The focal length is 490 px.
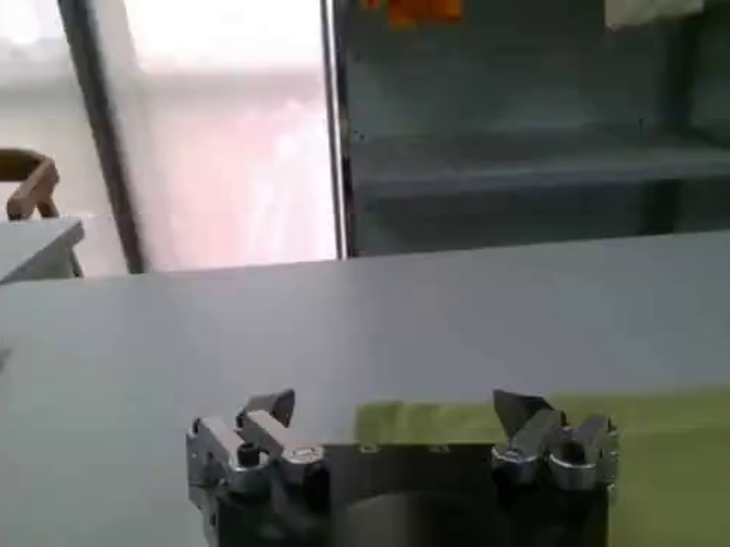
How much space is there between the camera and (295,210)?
1.606 m

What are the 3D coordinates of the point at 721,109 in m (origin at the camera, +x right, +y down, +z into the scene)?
(0.984, -0.453, 1.344)

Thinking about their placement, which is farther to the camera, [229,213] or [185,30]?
[229,213]

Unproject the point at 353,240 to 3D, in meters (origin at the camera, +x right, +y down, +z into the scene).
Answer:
(-0.022, -0.063, 0.928)

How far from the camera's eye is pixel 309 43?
4.589ft

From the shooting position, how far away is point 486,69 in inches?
50.05

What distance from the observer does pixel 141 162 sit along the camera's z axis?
153.1 centimetres

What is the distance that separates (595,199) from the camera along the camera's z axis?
141.7 centimetres

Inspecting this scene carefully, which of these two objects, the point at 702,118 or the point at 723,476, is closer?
the point at 723,476

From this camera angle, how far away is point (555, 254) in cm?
47.1

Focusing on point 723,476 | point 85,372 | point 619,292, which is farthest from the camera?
point 619,292

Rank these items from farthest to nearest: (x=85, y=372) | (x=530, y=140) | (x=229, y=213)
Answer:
(x=229, y=213)
(x=530, y=140)
(x=85, y=372)

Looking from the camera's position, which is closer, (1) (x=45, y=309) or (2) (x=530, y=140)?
(1) (x=45, y=309)

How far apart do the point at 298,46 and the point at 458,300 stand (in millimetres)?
1244

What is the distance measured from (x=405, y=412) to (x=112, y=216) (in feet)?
5.224

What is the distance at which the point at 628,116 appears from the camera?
136.4cm

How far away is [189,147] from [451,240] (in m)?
0.849

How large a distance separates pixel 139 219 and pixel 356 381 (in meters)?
1.514

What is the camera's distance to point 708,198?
1.397 m

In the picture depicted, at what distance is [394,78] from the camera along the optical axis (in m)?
1.259

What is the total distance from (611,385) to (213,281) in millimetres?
328

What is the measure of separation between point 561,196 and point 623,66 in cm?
37.1

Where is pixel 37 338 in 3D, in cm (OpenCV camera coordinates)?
(-24.6, 4.9, 36.6)
